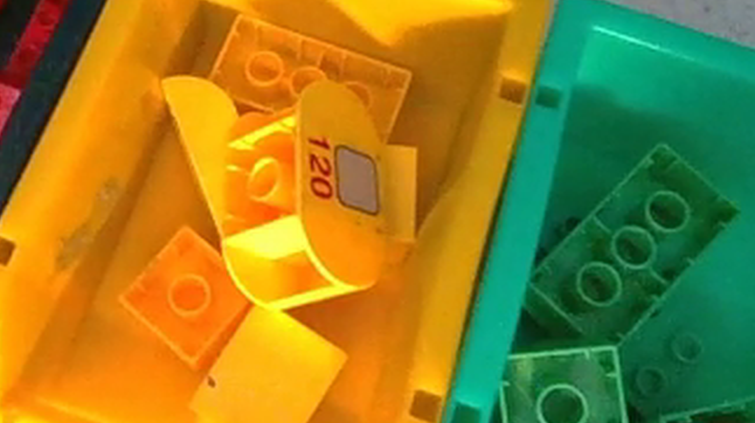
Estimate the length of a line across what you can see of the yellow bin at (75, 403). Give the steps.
Real size: about 12.0 cm
Edges: (23, 178), (466, 311)
Apparent size = sqrt((466 - 23)^2 + (311 - 178)^2) = 463 px
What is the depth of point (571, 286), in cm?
26.6
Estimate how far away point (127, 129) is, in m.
0.28
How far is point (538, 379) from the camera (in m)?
0.24
